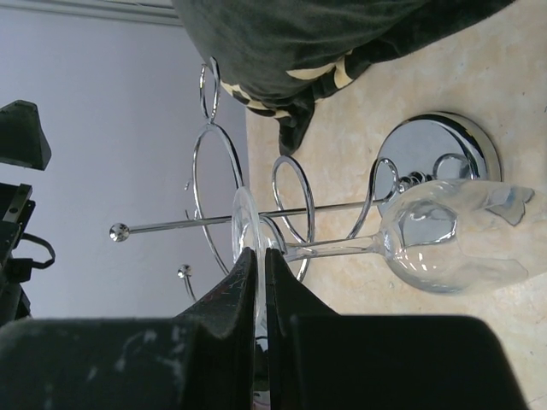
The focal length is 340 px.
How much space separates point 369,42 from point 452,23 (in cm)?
9.6

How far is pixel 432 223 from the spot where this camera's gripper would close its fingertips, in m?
0.088

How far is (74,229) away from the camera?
2.593ft

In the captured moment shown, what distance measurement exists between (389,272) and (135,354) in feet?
1.425

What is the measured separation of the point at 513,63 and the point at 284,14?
7.96 inches

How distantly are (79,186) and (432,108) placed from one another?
76.4 cm

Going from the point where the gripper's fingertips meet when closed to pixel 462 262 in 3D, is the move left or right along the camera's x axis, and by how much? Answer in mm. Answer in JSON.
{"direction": "right", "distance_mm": 98}

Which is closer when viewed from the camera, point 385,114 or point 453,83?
point 453,83

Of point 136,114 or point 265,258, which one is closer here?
point 265,258

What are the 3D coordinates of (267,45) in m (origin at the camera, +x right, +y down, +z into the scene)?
(-0.006, -0.177, 0.364)

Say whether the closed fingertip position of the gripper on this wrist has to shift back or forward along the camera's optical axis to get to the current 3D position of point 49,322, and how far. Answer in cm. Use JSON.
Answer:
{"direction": "back", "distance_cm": 11.5}

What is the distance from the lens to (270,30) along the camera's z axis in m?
0.343

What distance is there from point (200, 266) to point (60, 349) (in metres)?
0.921

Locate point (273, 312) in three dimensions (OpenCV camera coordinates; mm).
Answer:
(0, 25, 80)

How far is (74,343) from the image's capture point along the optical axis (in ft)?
0.106

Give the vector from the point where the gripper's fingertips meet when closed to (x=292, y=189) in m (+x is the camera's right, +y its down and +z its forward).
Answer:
(0.041, -0.056, 0.507)

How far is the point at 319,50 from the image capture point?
37.0cm

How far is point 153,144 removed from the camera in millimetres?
840

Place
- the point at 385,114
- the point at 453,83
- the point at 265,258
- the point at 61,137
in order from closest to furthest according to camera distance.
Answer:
the point at 265,258 < the point at 453,83 < the point at 385,114 < the point at 61,137

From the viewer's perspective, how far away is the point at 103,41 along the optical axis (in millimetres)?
771

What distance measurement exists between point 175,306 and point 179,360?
0.948 meters

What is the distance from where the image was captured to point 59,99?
0.750 metres

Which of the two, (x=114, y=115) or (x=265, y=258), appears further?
(x=114, y=115)

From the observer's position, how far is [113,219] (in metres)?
0.822

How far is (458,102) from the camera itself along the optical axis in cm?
31.6

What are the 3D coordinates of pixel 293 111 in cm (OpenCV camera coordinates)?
(3.4, -16.2, 56.3)

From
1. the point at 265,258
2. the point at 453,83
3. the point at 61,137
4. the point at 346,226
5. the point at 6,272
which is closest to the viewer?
the point at 265,258
